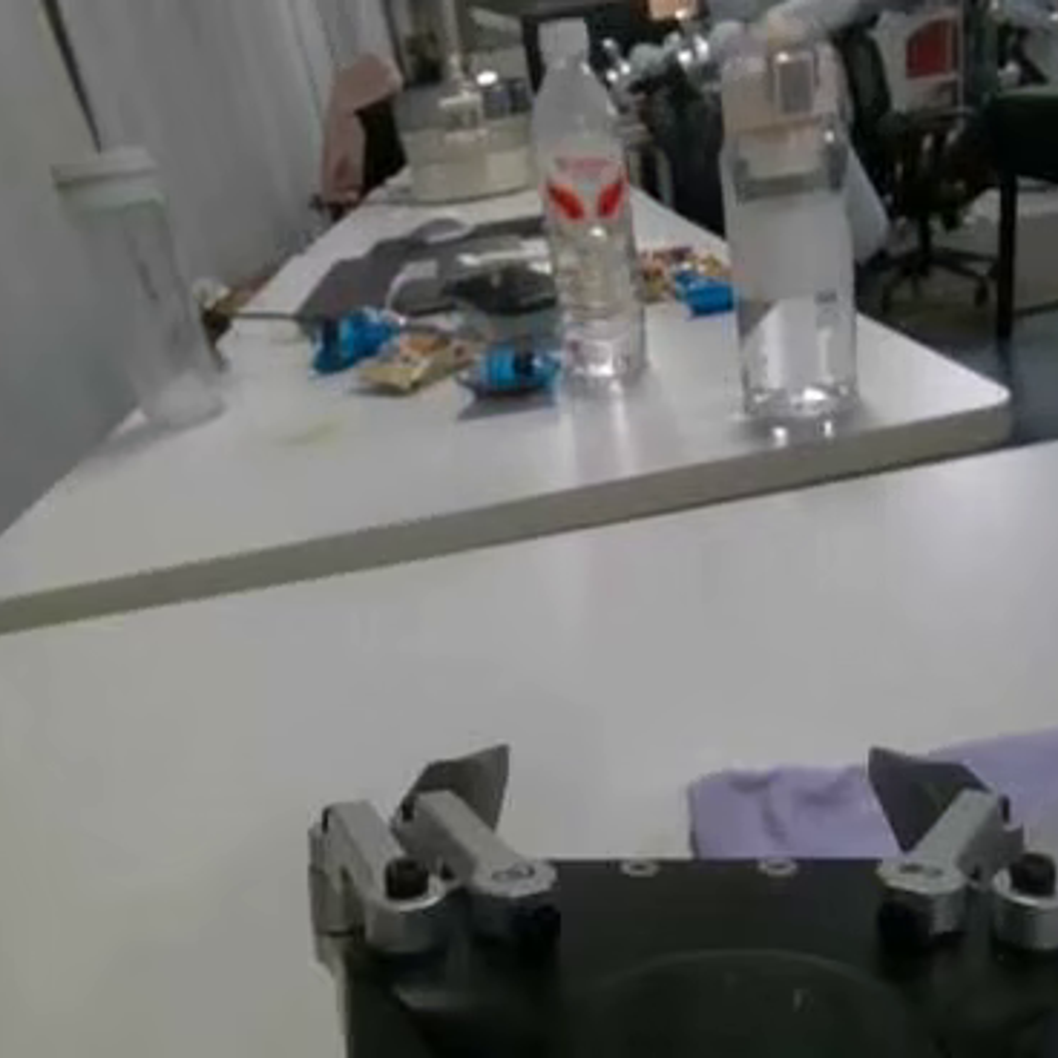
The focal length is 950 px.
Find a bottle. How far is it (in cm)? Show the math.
Location: (786, 214)
Edges: (730, 227), (847, 216)
Size in the image = √((847 − 730)² + (227 − 216)²) = 118 px
Real size ≈ 6.3 cm
Depth = focal length × real size ÷ size in the image = 950 × 6.3 ÷ 118 = 50.7 cm
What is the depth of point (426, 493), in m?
0.521
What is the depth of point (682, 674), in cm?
33.8
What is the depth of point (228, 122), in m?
3.592
